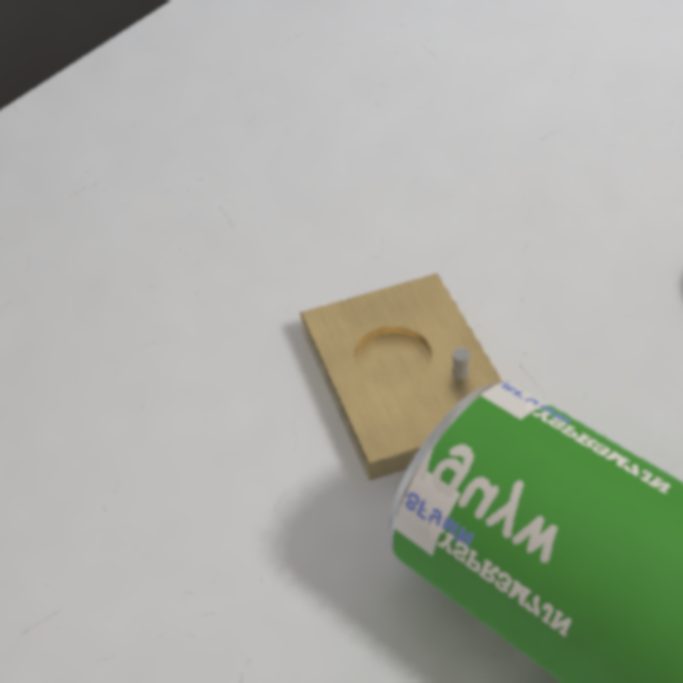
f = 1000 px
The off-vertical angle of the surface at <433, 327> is 89°.
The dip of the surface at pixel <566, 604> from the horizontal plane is 53°.
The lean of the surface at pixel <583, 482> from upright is 90°.
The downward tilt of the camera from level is 49°.
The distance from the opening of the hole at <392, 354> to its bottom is 0.005 m.
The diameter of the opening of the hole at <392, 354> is 0.033 m.
